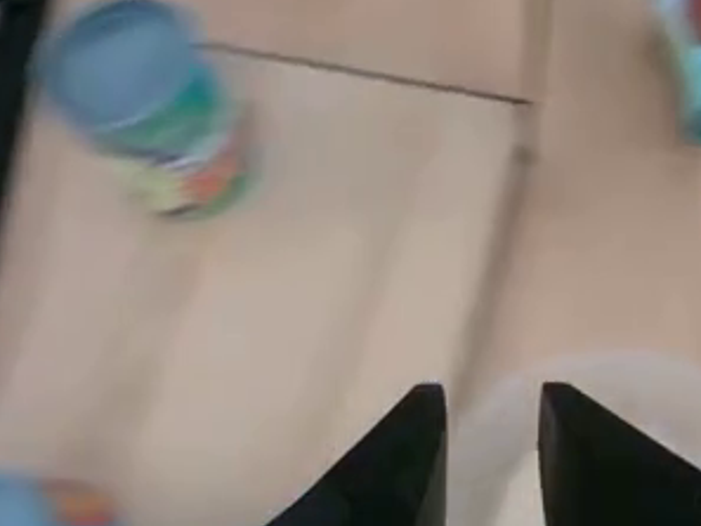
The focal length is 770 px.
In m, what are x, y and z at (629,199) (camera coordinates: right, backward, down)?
(0.144, -0.385, -0.033)

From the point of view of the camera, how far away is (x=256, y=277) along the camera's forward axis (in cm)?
35.6

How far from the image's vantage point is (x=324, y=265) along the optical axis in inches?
13.85

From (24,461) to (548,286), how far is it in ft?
0.834

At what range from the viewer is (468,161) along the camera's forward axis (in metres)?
0.358

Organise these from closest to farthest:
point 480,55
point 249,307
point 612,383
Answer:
point 612,383
point 249,307
point 480,55

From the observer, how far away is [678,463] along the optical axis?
0.245 feet

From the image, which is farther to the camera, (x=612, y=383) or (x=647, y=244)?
(x=647, y=244)

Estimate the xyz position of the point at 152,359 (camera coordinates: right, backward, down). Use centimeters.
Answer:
(-8.8, -35.0, 4.4)

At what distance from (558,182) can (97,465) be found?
0.260 m

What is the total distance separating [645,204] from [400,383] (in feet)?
0.537

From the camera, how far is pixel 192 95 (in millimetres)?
309

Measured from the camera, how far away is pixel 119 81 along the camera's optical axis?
31.2 cm

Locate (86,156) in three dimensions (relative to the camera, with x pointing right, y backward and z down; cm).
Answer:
(-14.7, -44.4, -5.9)

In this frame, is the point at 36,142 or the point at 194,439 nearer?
the point at 194,439

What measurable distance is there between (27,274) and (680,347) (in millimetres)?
338

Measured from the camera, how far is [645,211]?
0.381 m

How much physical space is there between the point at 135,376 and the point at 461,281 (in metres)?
0.151

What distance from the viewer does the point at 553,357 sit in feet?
1.188

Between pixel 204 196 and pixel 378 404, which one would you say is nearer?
pixel 378 404

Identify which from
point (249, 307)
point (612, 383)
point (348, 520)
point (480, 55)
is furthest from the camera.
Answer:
point (480, 55)

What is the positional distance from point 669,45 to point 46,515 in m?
0.378

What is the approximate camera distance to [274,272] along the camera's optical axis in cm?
35.5
